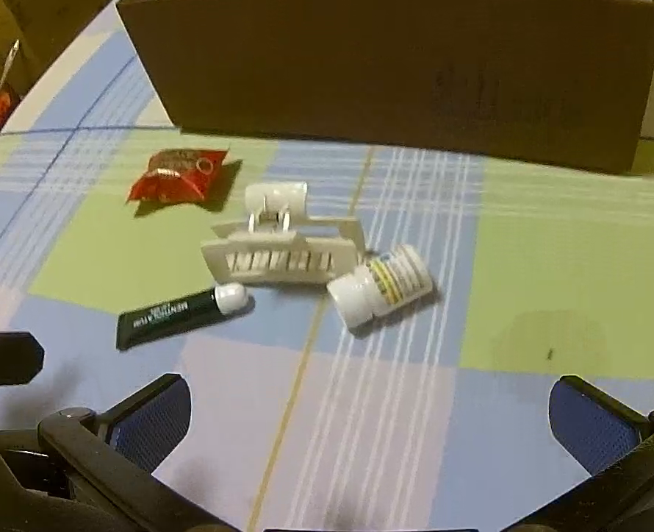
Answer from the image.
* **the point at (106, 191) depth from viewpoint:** 394 mm
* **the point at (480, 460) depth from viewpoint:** 220 mm
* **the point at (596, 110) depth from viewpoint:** 266 mm
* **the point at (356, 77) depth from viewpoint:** 313 mm
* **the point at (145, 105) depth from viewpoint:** 453 mm
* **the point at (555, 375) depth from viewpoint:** 235 mm
